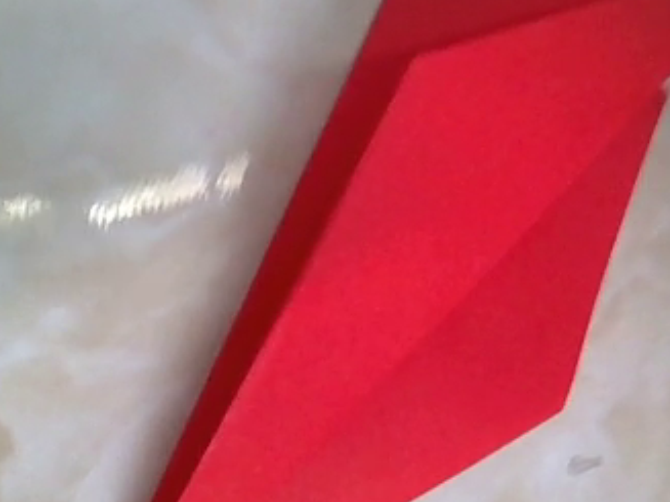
<question>Camera-wise, the spot at column 613, row 119 or the spot at column 173, row 433, which is closer?</question>
<answer>spot at column 173, row 433</answer>
<question>Please compare the plane at column 457, row 277 and the spot at column 11, row 222 and say which is nearer to the camera.</question>
<answer>spot at column 11, row 222</answer>
<question>I want to know how far the spot at column 414, row 404 is from the camera. (Unit: meters) Digits only.</question>
<answer>0.180</answer>
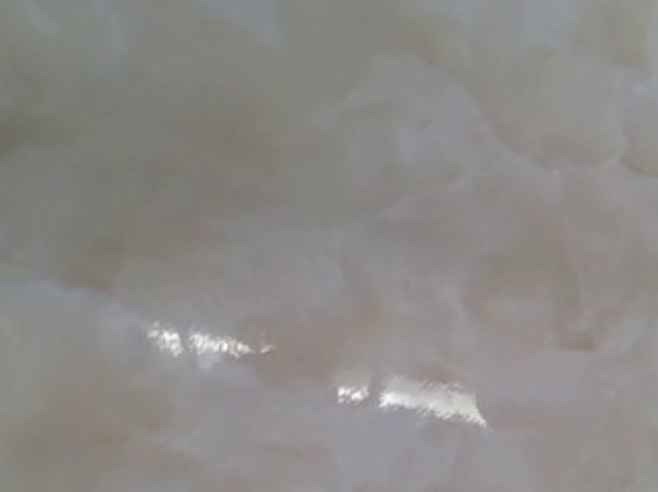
<question>Camera-wise, the spot at column 586, row 424 or the spot at column 131, row 187, which is closer?</question>
<answer>spot at column 131, row 187</answer>
<question>Please compare the spot at column 588, row 375 and the spot at column 207, row 9 and say which is nearer to the camera.</question>
<answer>spot at column 207, row 9</answer>
<question>I want to know how far the pale marbled table at column 319, row 156 is from the camera. (Unit: meters) Digits only.</question>
<answer>0.168</answer>
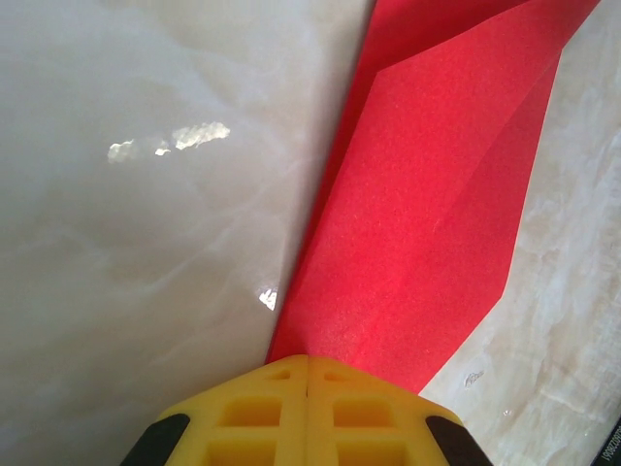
<question>Camera-wise, the spot at column 77, row 289 or the paper at column 427, row 195, which is closer?</question>
<answer>spot at column 77, row 289</answer>
<question>Please compare the spot at column 491, row 191 and the spot at column 91, row 379 and say which is nearer to the camera.</question>
<answer>spot at column 91, row 379</answer>
<question>I want to know how far the spot at column 298, row 166 is from the camera. (Unit: meters) Digits only.</question>
<answer>0.081</answer>
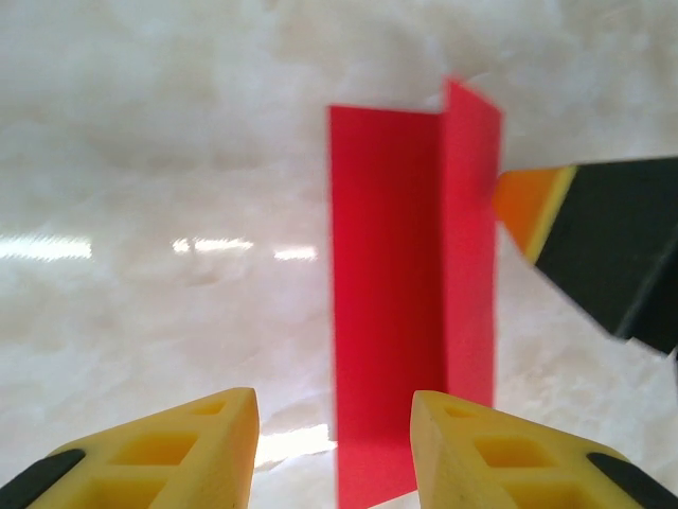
<question>Camera-wise, the paper at column 403, row 296 or the spot at column 42, row 453, which is closer?</question>
<answer>spot at column 42, row 453</answer>
<question>Please compare the spot at column 34, row 451 and the spot at column 430, row 22 and say which is nearer to the camera.</question>
<answer>spot at column 34, row 451</answer>
<question>I want to know how far the spot at column 617, row 348 is from the camera. (Unit: meters) Digits only.</question>
<answer>0.279</answer>
